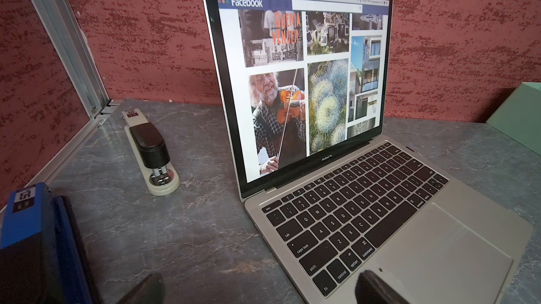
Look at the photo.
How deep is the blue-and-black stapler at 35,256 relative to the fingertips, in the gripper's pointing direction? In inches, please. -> 1.2in.
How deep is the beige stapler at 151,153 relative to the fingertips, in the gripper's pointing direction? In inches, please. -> 5.3in.
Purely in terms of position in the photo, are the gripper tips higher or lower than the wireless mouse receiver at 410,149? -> Lower.
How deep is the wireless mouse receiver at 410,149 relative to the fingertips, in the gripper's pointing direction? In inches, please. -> 10.5in.
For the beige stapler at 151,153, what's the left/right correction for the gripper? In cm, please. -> 11.5cm to the left.
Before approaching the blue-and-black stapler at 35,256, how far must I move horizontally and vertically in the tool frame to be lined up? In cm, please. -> 14.9cm to the left; 2.1cm down.
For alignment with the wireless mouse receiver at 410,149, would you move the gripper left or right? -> Right.
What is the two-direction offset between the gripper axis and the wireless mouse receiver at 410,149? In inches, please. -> 10.4in to the right; 1.7in down.
